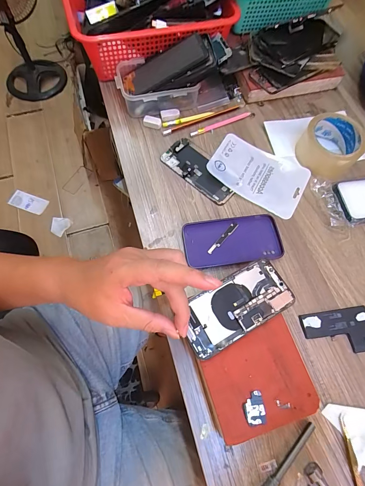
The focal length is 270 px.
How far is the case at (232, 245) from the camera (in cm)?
40.7
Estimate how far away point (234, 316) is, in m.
0.330
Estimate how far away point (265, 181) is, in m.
0.443
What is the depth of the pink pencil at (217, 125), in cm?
49.5
